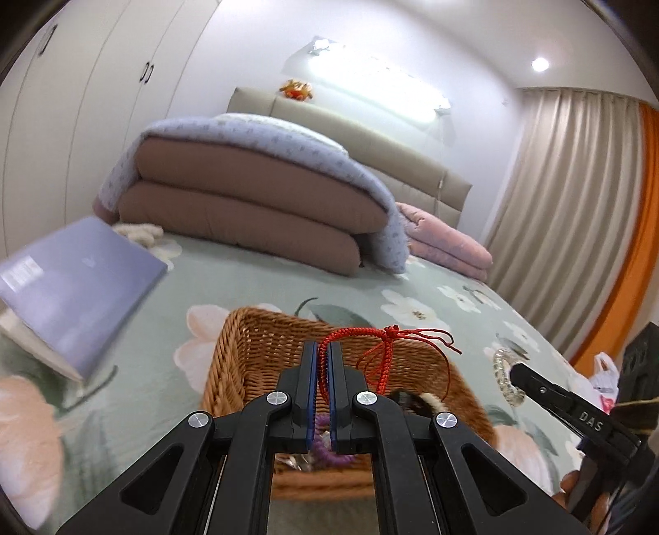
Which of point <378, 96> and point <310, 305> is at the front, depth-wise?

Point <310, 305>.

Is point <181, 367> in excess of 100 mm from the lens? True or false?

True.

Can you tell how far point <252, 291> is from the camera?

418 mm.

What's the distance from my viewpoint to point <298, 240>?

567 mm.

